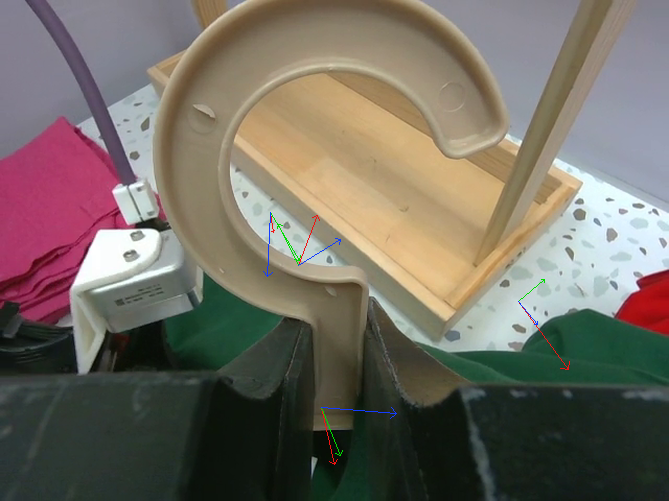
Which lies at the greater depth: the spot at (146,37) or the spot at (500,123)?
The spot at (146,37)
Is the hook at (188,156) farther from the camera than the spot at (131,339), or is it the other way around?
The spot at (131,339)
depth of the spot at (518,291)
Approximately 44.0 cm
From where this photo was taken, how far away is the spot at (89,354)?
Approximately 18.4 cm
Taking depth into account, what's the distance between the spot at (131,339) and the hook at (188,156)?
Approximately 16.4 cm
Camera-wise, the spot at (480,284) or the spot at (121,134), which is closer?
The spot at (480,284)
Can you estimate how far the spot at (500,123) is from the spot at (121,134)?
Approximately 65.4 cm
